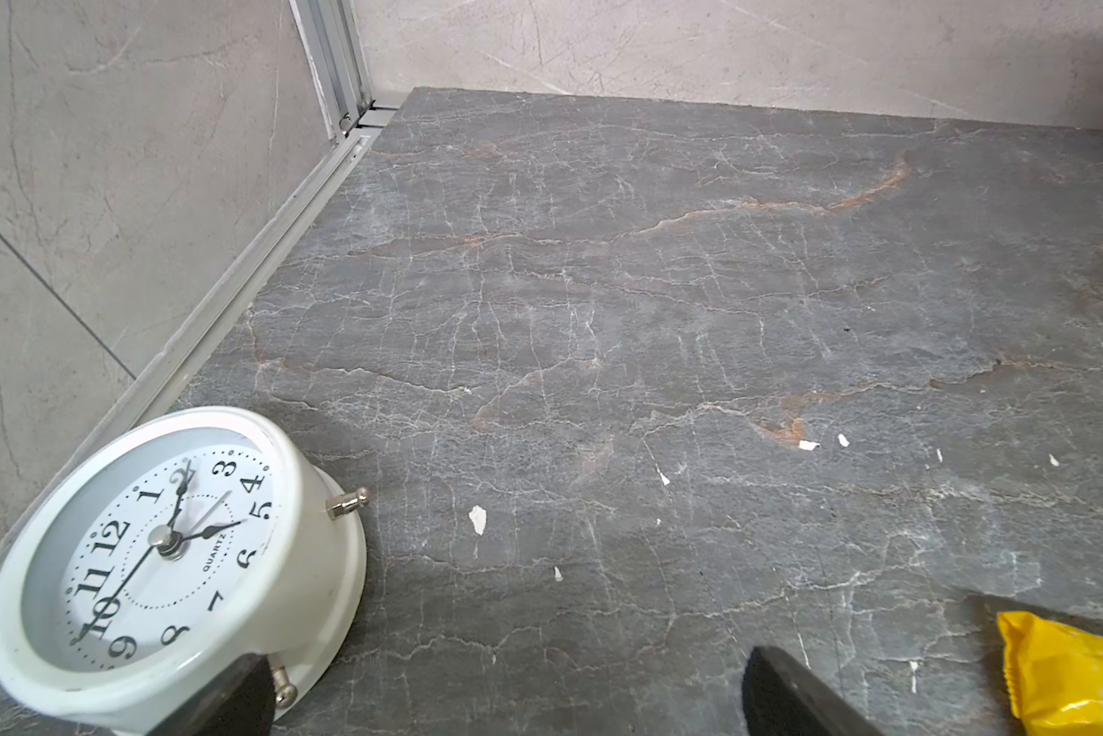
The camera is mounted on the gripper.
How wide must the gripper open to fit around the white alarm clock located at (190, 554)? A rough figure will do.

91 millimetres

How far into the scene is the white alarm clock located at (190, 554), counting from the camera? A rough figure will do.

135 millimetres

